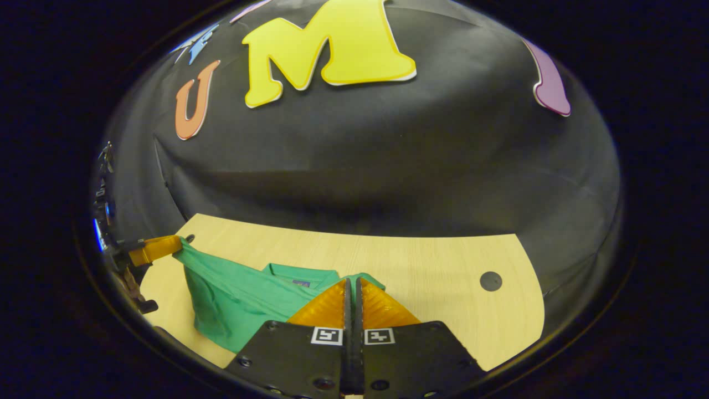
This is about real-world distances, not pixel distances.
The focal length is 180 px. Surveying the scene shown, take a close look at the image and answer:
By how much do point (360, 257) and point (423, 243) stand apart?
0.14 meters

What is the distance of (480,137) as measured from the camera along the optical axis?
0.23 metres

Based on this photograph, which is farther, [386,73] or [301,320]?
[386,73]

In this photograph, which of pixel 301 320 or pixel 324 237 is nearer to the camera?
pixel 301 320

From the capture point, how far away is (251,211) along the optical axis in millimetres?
491

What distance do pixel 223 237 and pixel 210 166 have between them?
0.25 metres

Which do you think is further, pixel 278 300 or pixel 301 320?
pixel 278 300

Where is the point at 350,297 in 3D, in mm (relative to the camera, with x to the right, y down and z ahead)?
(-4, 72, 106)

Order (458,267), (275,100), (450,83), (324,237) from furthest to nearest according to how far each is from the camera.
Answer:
(324,237), (458,267), (275,100), (450,83)

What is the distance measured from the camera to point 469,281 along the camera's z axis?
25.8 centimetres

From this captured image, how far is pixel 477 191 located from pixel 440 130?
159 millimetres

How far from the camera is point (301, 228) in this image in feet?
1.58

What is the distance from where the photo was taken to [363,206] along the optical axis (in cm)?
38.2

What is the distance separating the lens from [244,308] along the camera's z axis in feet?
0.63

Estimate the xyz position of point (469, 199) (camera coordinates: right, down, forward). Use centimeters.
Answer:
(23.3, -1.2, 31.0)

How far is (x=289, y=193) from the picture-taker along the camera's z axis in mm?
401

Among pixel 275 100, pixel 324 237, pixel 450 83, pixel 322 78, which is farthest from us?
pixel 324 237

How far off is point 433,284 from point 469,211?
0.19 m

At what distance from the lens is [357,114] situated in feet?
0.84

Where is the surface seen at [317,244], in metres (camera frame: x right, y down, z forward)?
(-0.088, 0.103, 0.388)

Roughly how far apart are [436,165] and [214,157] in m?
0.56

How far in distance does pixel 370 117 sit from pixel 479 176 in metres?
0.23

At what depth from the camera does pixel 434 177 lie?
0.988 feet
